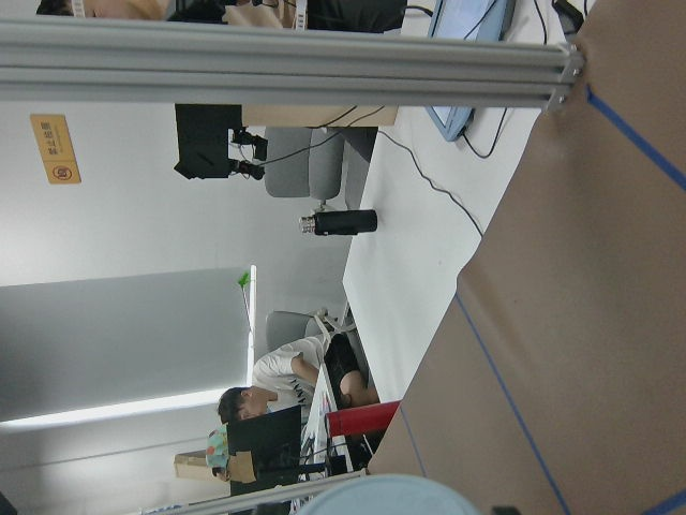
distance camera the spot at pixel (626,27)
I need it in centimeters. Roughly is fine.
I'd estimate 48cm.
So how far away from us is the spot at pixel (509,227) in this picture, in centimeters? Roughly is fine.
Depth: 69cm.
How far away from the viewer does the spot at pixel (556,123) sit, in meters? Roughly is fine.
0.58m, roughly.
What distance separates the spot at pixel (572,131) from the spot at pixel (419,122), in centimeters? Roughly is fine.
62cm or so.
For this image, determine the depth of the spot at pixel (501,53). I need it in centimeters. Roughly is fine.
50cm or so.
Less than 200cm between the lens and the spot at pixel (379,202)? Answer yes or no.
Yes.
